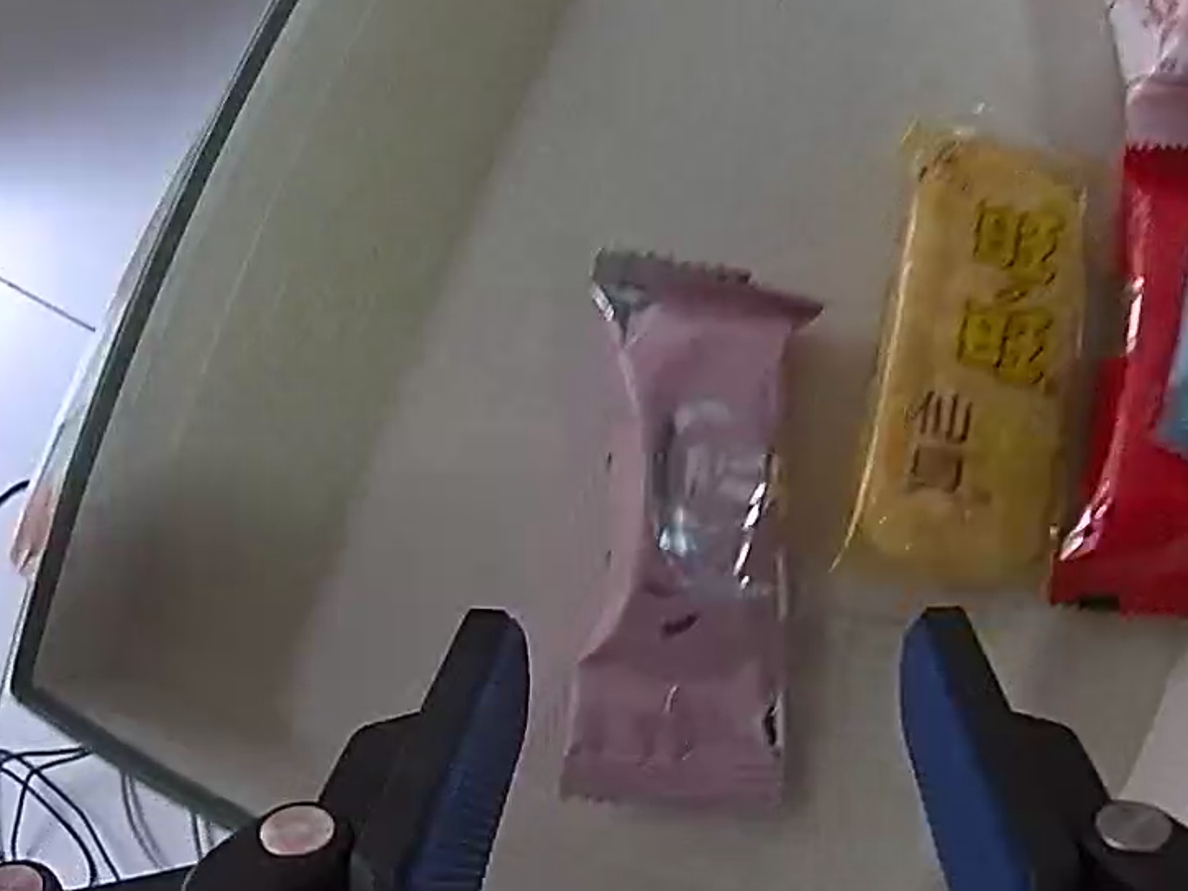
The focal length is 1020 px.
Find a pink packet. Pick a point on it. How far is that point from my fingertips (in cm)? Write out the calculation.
Where the fingertips would meet: at (714, 648), depth ≈ 13.1 cm
Pink packet: at (675, 696), depth ≈ 16.4 cm
Forward = object depth - fingertip depth = 16.4 - 13.1 = 3.3 cm
Right of the fingertips ≈ -0.7 cm
Down from the fingertips ≈ 1.8 cm
Distance = √(forward² + right² + down²) = √(3.3² + (-0.7)² + 1.8²) = 3.8 cm
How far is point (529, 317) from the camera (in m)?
0.17
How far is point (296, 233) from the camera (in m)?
0.17
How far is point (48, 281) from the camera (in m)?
0.72
